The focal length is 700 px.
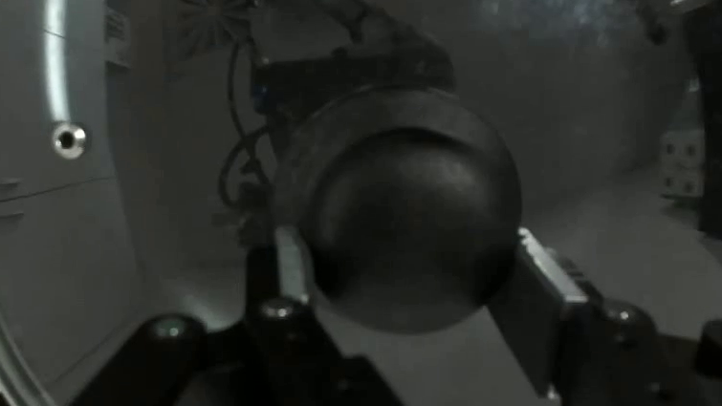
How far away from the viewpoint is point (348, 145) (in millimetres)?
157

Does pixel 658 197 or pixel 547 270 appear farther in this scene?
pixel 658 197

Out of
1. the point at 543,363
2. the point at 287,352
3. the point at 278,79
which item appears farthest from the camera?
the point at 278,79

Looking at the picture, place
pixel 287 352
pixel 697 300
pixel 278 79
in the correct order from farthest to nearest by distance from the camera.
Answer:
1. pixel 697 300
2. pixel 278 79
3. pixel 287 352

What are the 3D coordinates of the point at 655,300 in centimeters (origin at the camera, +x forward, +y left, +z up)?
(22.1, -8.6, -2.9)

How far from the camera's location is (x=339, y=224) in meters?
0.15

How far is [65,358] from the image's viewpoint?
0.712ft

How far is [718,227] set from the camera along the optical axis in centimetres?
21.9

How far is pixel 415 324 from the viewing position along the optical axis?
0.527 ft

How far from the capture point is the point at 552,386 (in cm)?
14.5

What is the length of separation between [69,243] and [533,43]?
0.15 metres

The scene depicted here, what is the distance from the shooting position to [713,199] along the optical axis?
0.22 metres

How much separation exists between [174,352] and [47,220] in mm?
121

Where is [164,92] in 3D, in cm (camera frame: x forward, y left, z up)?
(20.1, 5.8, 3.3)

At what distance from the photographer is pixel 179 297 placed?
8.49 inches

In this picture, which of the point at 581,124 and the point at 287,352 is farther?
the point at 581,124

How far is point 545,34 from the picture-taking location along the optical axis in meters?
0.20

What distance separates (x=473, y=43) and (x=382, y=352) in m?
0.09

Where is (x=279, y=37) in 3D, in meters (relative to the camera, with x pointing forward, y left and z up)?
(0.199, 0.023, 0.047)

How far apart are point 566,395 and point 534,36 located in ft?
0.35

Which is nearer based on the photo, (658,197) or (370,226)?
(370,226)

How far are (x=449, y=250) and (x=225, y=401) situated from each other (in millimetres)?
63

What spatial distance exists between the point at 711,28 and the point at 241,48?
13.1 centimetres
